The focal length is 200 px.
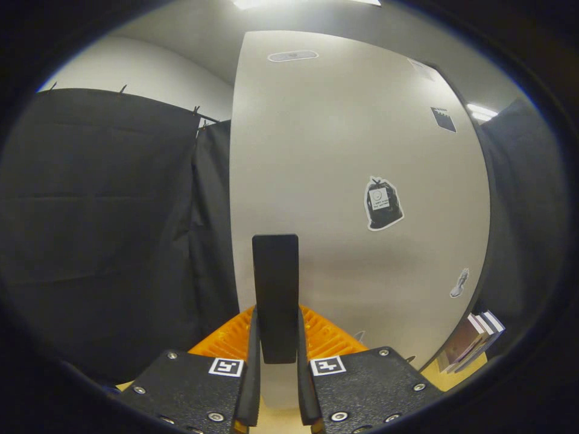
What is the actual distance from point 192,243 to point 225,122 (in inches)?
15.03

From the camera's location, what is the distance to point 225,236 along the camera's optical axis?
1.295ft

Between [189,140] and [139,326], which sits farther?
[189,140]

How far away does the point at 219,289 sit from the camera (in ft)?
1.253

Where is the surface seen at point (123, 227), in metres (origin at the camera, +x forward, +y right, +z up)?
(0.281, -0.319, -0.019)

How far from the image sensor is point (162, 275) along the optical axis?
32.9 cm

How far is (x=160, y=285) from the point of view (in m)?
0.322

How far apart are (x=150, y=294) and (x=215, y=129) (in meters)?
0.489

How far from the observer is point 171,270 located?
34.6cm

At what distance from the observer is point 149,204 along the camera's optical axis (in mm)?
332

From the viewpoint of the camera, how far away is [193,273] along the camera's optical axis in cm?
38.1

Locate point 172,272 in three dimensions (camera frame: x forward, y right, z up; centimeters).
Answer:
(34.6, -24.3, -13.2)

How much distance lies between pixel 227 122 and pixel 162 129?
0.182 m

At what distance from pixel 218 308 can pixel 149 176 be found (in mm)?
365

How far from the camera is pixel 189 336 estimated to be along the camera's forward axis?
0.336 metres

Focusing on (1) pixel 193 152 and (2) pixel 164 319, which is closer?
(2) pixel 164 319
